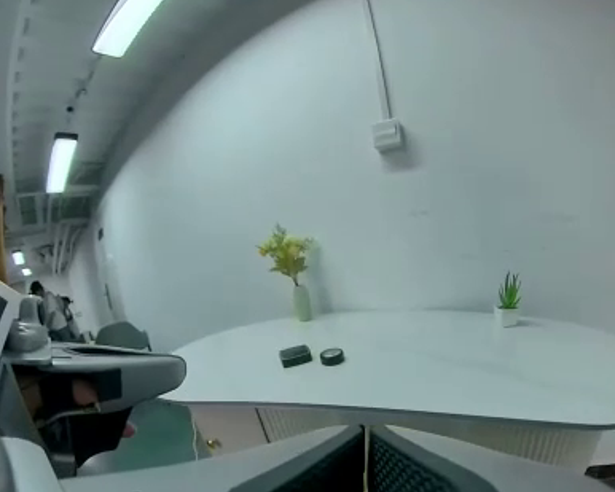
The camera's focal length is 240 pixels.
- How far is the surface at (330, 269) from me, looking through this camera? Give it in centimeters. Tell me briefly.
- From the viewpoint of this photo, the surface at (330, 269) is 86.2 cm away.
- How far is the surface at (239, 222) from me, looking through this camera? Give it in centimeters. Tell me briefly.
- From the viewpoint of this photo, the surface at (239, 222) is 111.5 cm away.
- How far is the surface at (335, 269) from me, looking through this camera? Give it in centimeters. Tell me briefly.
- From the viewpoint of this photo, the surface at (335, 269) is 85.1 cm away.
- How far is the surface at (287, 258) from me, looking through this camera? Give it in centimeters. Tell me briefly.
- From the viewpoint of this photo, the surface at (287, 258) is 82.4 cm away.
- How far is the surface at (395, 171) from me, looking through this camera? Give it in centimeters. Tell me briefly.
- From the viewpoint of this photo, the surface at (395, 171) is 71.1 cm away.
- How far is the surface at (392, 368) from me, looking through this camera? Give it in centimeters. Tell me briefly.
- From the viewpoint of this photo, the surface at (392, 368) is 36.7 cm away.
